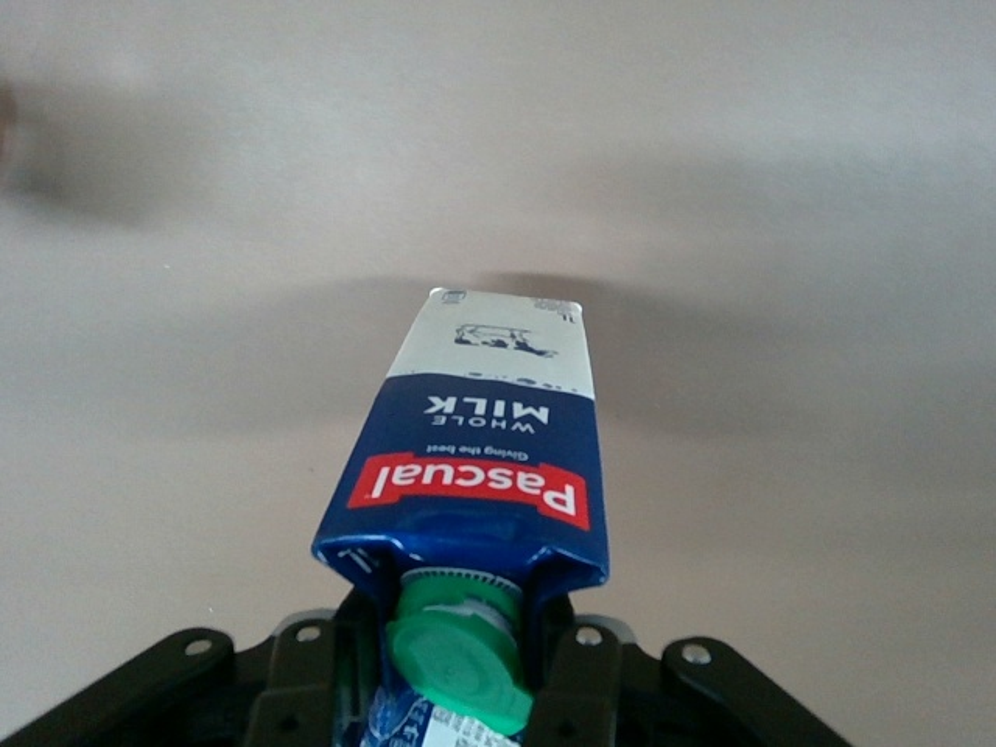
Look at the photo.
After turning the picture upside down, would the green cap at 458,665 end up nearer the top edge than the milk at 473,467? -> Yes.
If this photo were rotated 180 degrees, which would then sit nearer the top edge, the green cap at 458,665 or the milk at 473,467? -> The green cap.
